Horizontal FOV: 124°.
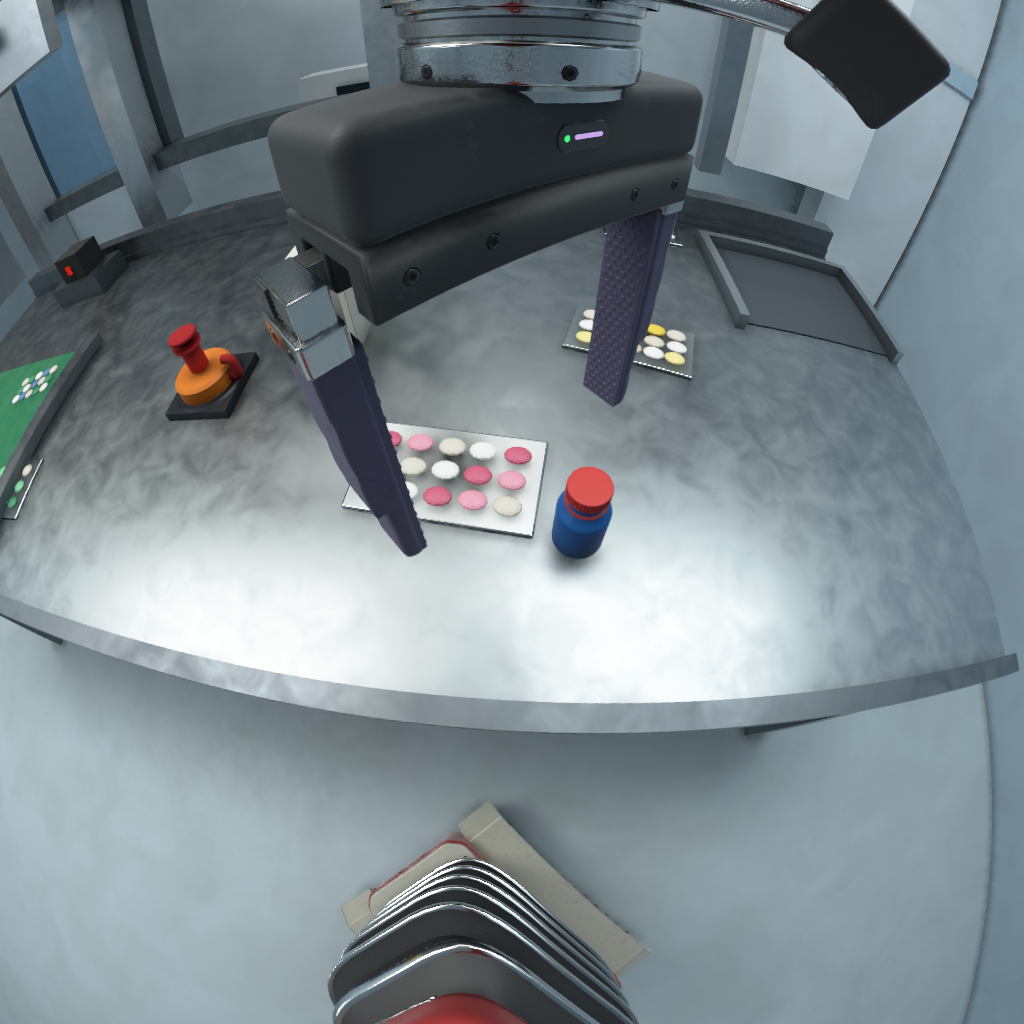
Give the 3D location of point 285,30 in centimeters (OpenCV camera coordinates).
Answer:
(-99.7, -212.0, 112.7)

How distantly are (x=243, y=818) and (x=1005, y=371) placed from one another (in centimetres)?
313.0

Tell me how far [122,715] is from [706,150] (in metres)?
2.75

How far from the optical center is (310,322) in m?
0.10

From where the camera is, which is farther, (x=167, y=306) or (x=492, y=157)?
(x=167, y=306)

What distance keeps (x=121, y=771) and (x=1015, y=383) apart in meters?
3.57

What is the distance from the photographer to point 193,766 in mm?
1089

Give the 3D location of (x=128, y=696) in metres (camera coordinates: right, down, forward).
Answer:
(-1.326, 0.638, 1.173)

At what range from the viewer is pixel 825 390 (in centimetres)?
69.1

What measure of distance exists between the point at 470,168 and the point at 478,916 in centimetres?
80.7

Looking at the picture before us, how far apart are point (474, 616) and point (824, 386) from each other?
711mm

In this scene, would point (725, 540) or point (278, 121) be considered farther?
point (725, 540)

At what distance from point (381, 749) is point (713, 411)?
3.820 feet

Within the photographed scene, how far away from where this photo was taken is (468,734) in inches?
47.11

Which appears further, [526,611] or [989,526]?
[989,526]

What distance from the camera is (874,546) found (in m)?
0.54

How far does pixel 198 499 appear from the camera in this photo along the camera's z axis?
573mm

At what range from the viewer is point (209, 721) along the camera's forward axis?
1.17 m

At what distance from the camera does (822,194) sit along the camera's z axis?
1.48 m

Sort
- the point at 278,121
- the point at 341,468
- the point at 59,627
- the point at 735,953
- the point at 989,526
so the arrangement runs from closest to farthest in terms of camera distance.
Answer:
the point at 278,121, the point at 341,468, the point at 59,627, the point at 735,953, the point at 989,526

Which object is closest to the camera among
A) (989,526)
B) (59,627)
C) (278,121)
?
(278,121)

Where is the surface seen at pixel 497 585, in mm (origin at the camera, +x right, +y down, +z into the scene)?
(-16, 81, 519)

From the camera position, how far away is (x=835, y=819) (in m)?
1.01
